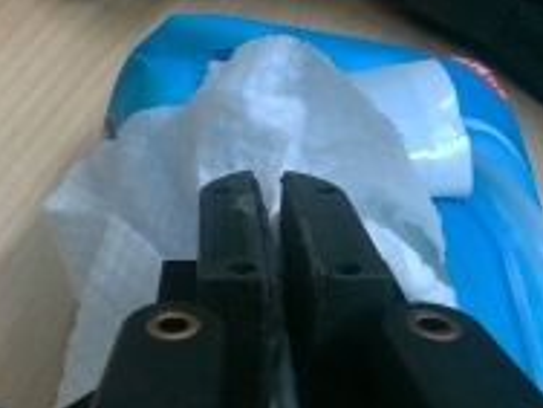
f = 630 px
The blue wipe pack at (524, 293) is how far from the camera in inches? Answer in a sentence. Looking through the camera, the blue wipe pack at (524, 293) is about 6.1 inches away.
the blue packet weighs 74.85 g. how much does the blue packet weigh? the blue packet weighs 74.85 g.
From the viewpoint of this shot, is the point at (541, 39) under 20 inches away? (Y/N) Y.
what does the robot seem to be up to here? probably handling a wipe from a packet
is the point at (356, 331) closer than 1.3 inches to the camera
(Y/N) N.
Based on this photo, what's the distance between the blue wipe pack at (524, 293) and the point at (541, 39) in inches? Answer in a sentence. The real-world distance between the blue wipe pack at (524, 293) and the point at (541, 39) is approximately 6.7 inches.
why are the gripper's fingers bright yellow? they're not, they're black
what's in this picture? a black two-fingered gripper is over a crumpled white wipe lying on a shiny blue packet on a wood-look surface.
